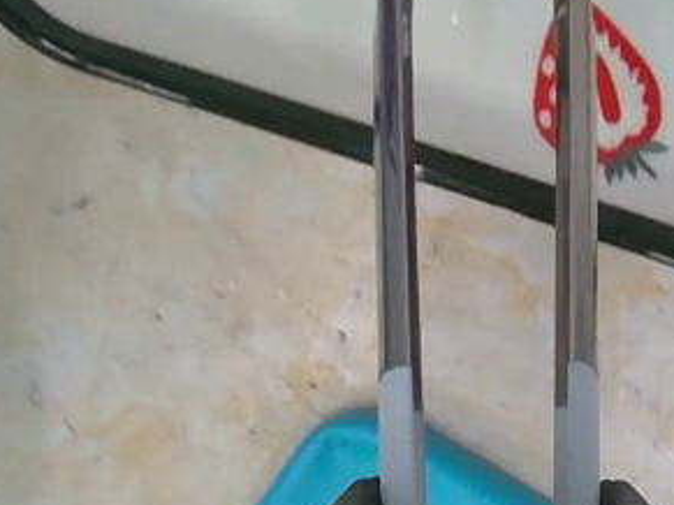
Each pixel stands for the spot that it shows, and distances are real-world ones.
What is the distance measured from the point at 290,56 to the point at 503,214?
0.063 meters

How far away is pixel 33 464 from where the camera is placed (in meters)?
0.282

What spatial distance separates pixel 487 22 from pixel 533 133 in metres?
0.028

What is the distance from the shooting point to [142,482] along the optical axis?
0.909 ft

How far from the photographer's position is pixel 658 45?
0.233 m

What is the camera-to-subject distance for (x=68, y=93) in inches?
10.54

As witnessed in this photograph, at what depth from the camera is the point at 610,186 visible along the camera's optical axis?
23.3 cm

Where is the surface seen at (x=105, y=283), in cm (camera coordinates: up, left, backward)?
(-0.9, 5.7, -27.2)

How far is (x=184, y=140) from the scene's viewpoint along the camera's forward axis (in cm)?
26.3

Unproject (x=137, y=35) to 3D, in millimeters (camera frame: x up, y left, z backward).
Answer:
(51, 45, -258)

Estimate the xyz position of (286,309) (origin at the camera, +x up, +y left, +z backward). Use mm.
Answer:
(-15, 12, -263)

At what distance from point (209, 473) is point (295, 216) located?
0.073 m

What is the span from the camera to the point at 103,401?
0.276m

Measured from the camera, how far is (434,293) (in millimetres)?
254

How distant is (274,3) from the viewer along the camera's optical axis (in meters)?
0.251

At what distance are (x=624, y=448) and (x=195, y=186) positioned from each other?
0.418 ft
